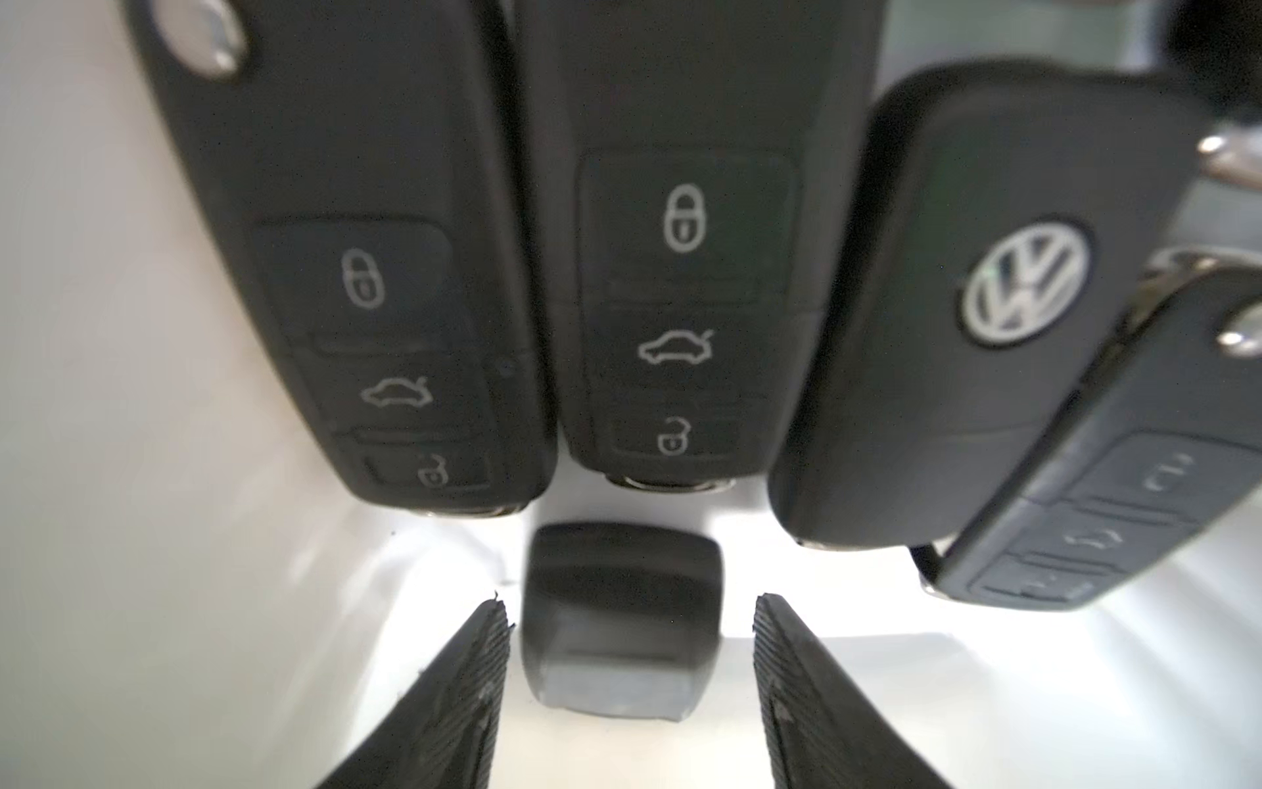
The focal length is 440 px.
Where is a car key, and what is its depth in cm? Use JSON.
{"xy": [1032, 166], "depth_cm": 4.0}
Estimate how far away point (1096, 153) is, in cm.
4.0
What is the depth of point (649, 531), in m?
0.087
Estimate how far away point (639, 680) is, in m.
0.089
